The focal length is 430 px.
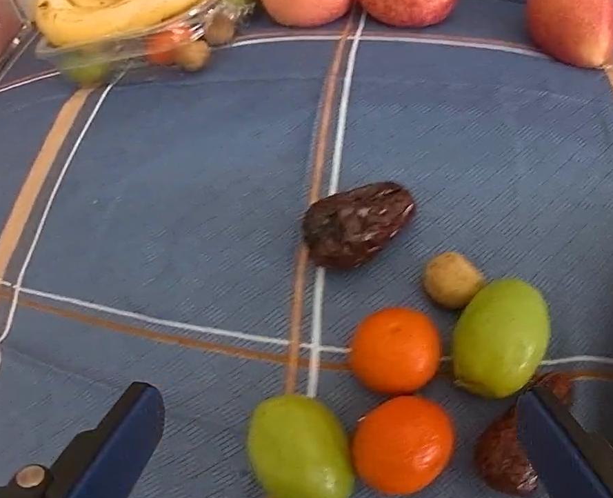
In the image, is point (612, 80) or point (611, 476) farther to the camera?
point (612, 80)

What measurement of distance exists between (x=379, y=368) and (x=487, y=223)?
96 mm

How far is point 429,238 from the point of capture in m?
0.202

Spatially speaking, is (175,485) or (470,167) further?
(470,167)

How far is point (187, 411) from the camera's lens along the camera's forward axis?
0.181 metres

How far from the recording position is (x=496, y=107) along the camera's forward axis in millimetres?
230

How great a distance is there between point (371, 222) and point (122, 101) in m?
0.233

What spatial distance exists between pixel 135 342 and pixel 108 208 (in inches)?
3.67

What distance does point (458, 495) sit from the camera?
145 millimetres

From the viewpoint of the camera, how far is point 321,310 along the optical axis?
0.641ft

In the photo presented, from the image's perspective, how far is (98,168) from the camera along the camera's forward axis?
0.266 m

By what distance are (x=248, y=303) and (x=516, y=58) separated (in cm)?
24.4

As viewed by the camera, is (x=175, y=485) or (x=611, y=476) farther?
(x=175, y=485)

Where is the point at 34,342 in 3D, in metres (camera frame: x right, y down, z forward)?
(-0.164, 0.054, 0.212)

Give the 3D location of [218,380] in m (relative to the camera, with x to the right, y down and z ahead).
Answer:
(-0.041, 0.060, 0.187)

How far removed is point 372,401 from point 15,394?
0.205 m

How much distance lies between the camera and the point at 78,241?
0.240 m

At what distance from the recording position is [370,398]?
17.3 centimetres

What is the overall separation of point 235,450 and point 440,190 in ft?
0.533

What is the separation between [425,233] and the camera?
0.669 ft

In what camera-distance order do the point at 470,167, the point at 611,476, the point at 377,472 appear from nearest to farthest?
the point at 611,476, the point at 377,472, the point at 470,167

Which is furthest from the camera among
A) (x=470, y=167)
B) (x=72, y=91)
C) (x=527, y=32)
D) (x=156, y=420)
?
(x=72, y=91)

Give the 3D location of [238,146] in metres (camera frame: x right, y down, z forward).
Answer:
(-0.042, -0.062, 0.249)
